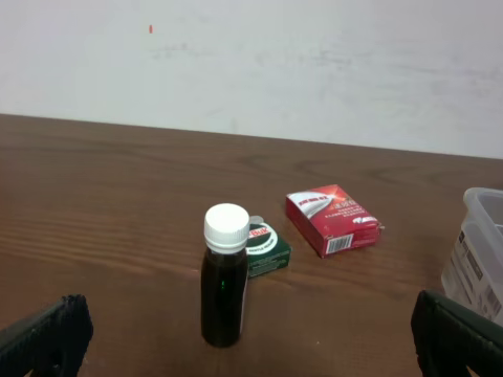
A helper must lay a rope straight from the camera to one object. Which requires the longest rope, the green packet located at x=267, y=248 or the white cap located at x=226, y=227? Answer: The green packet.
A list sorted from nearest to farthest from the camera puts the white cap located at x=226, y=227 before the green packet located at x=267, y=248. Is that order correct or wrong? Answer: Correct.
Would a gripper starting at the right edge of the image have more or less risk of hitting the red box located at x=330, y=221 than one at the left edge? Answer: More.
